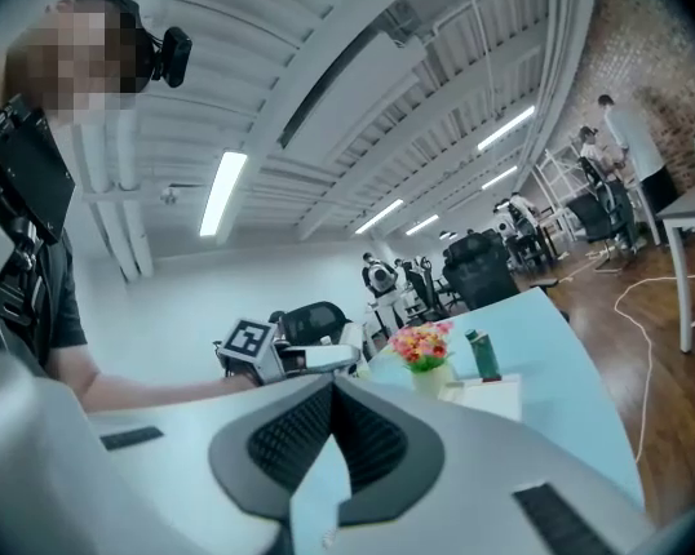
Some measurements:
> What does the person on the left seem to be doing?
They seem to be operating a hand-held gripper device with a square marker on it at a table.
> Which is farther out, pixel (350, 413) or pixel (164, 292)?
pixel (164, 292)
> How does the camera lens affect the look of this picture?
The wide-angle lens bends and tilts the room, and the image looks somewhat soft.
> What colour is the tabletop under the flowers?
Light blue
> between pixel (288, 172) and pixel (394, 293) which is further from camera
pixel (394, 293)
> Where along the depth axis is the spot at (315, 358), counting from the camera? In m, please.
0.24 m
